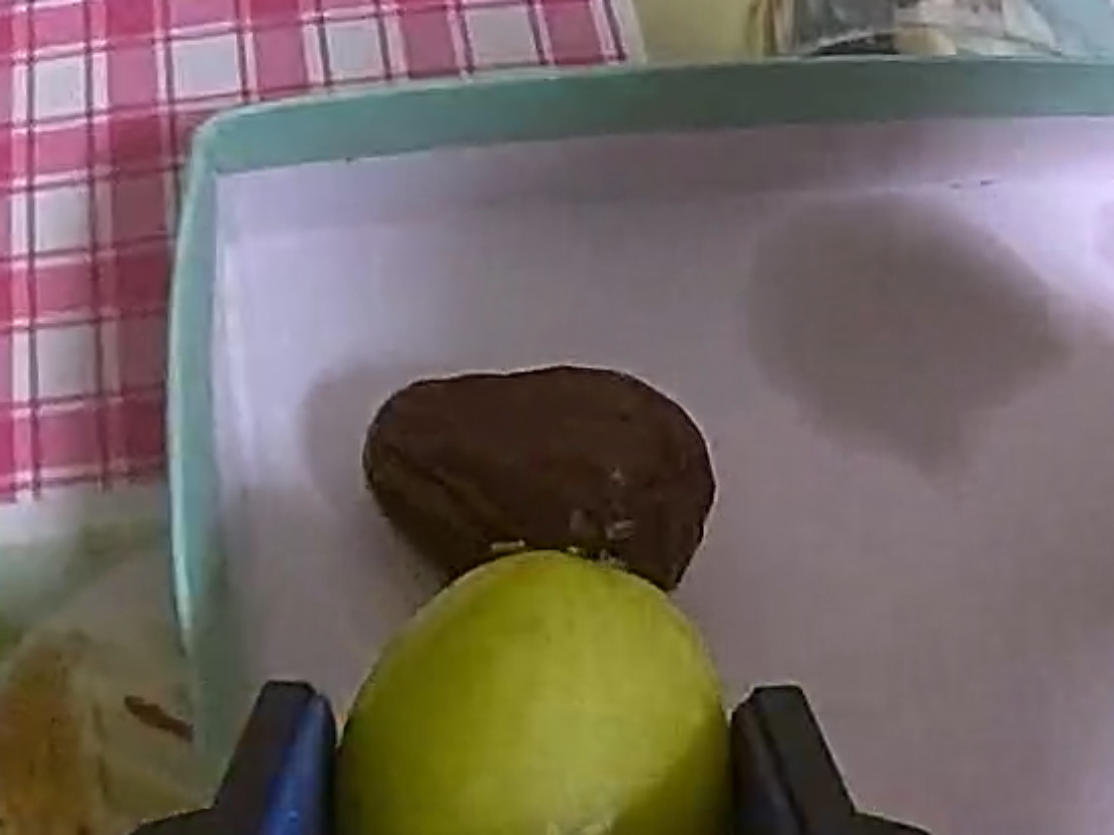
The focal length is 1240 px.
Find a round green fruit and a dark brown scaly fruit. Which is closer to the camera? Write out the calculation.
Round green fruit: at (534, 749), depth ≈ 9.9 cm
Dark brown scaly fruit: at (478, 466), depth ≈ 15.7 cm
Depths: 9.9 < 15.7
Closer: round green fruit
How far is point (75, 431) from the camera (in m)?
0.180
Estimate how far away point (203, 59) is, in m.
0.209
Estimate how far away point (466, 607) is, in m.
0.110
